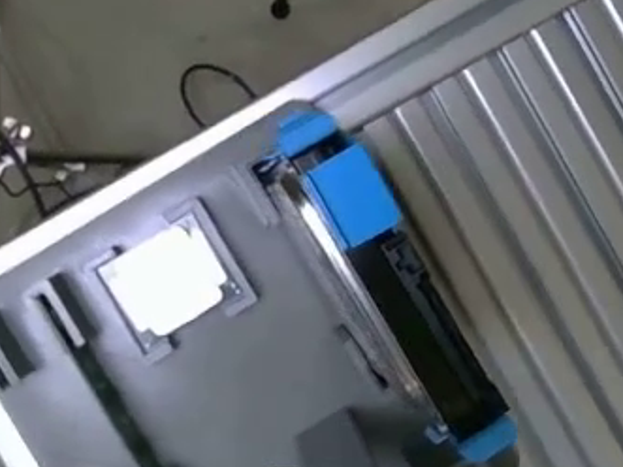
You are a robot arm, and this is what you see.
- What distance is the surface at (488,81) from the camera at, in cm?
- about 37.9 centimeters
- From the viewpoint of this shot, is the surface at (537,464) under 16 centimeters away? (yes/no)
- no
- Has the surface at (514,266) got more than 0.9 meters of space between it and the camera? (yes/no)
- no
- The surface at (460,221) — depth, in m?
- about 0.381 meters
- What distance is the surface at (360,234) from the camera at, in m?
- about 0.215 meters
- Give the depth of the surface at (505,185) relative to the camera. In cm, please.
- about 38.2 centimeters
